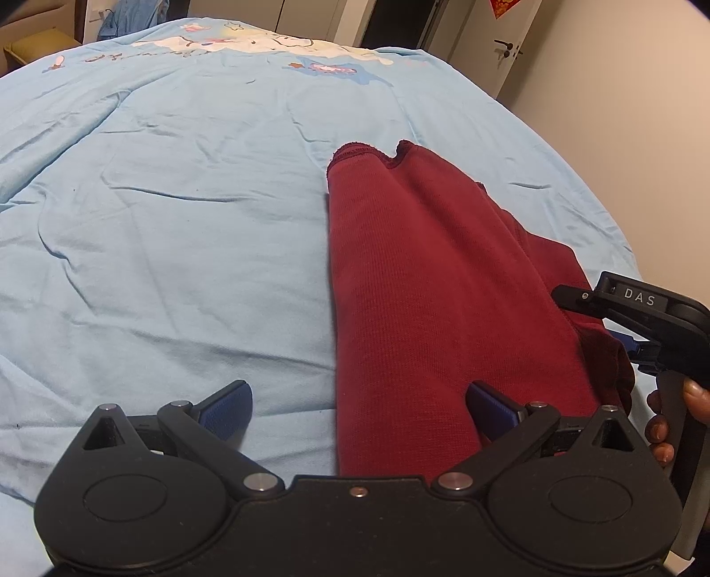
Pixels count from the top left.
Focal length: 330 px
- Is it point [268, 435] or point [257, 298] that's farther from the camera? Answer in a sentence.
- Of point [268, 435] and point [257, 298], the one with the larger depth is point [257, 298].
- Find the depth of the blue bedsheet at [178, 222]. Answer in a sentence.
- The image puts the blue bedsheet at [178, 222] at a depth of 7.8 inches.
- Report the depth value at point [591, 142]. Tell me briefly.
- The distance from the camera to point [591, 142] is 57.3 inches.
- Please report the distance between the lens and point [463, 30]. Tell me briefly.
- Point [463, 30] lies at roughly 79.4 inches from the camera.
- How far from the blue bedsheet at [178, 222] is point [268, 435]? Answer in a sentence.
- As the crow flies, point [268, 435] to the blue bedsheet at [178, 222] is 6.1 inches.
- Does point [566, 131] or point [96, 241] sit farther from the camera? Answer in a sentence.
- Checking point [566, 131] against point [96, 241], the farther from the camera turns out to be point [566, 131].
